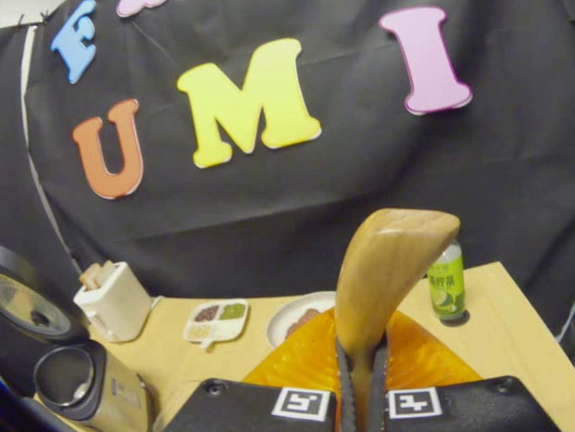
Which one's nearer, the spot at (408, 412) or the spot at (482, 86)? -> The nearer to the camera, of the spot at (408, 412) and the spot at (482, 86), is the spot at (408, 412).
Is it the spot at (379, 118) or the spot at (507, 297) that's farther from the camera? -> Between the spot at (379, 118) and the spot at (507, 297), the one lying at greater depth is the spot at (379, 118).
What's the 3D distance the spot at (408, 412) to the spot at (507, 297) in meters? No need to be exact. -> The distance from the spot at (408, 412) to the spot at (507, 297) is 0.53 meters.
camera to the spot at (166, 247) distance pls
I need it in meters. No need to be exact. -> Measured from the camera, the spot at (166, 247) is 0.89 meters away.
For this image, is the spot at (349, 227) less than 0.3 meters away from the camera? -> no
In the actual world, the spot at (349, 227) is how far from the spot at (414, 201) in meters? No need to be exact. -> distance from the spot at (349, 227) to the spot at (414, 201) is roughly 0.18 meters
